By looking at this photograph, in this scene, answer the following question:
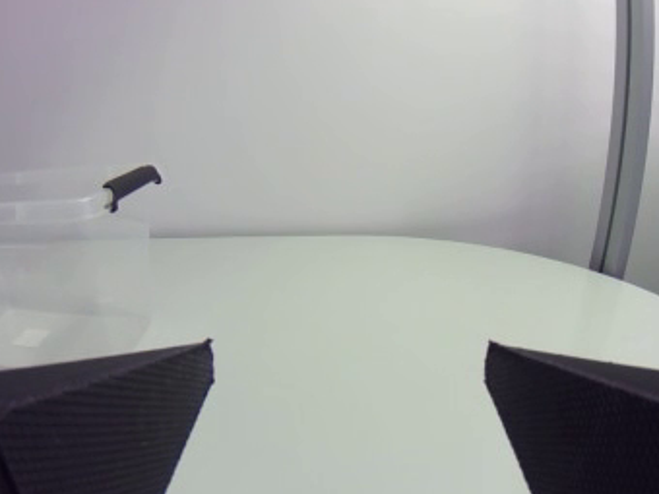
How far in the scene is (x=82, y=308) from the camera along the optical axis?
335mm

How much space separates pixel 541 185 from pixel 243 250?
607 mm

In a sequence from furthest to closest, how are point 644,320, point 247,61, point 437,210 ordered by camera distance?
1. point 437,210
2. point 247,61
3. point 644,320

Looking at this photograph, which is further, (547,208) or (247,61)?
(547,208)

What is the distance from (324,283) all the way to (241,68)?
1.316 ft

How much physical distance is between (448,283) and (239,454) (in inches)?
15.50

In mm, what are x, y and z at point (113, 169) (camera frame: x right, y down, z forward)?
(-247, -87, 456)

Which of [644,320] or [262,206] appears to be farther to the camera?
[262,206]

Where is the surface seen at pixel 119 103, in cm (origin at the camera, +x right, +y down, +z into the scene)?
(-38.3, -25.6, 70.4)

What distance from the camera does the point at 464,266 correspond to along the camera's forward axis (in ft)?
2.178

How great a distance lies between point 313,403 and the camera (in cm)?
35.8

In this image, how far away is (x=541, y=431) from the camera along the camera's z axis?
0.240ft

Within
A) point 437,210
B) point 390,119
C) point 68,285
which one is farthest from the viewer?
point 437,210

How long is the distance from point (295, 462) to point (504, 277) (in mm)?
445

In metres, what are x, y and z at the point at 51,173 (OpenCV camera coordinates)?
(-0.337, -0.087, 0.452)

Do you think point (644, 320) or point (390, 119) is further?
point (390, 119)

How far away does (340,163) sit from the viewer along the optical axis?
0.785 m

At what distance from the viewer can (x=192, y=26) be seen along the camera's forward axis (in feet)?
2.201

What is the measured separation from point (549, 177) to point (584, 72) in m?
0.242

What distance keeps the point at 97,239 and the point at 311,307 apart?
277 mm

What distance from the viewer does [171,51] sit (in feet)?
2.241

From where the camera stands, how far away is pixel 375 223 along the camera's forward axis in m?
0.829

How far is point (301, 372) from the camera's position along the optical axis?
403 mm
